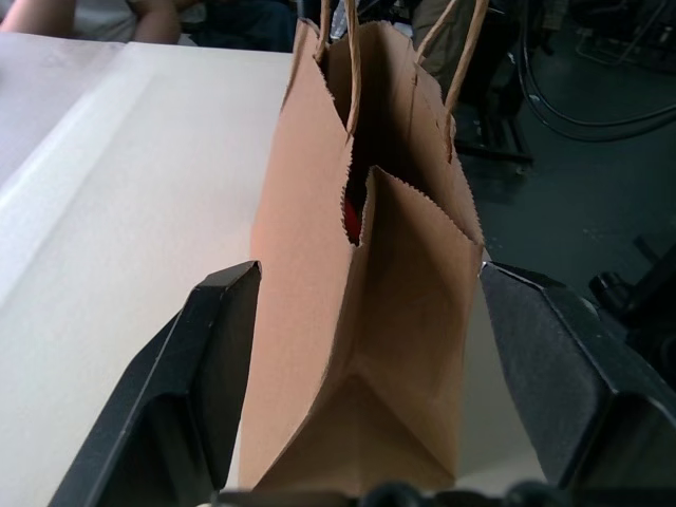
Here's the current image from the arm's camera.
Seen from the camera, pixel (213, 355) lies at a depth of 6.7 cm.
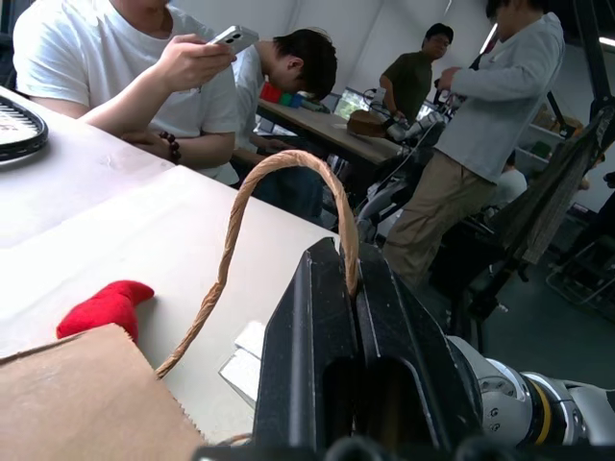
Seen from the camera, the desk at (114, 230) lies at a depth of 40.3 cm.
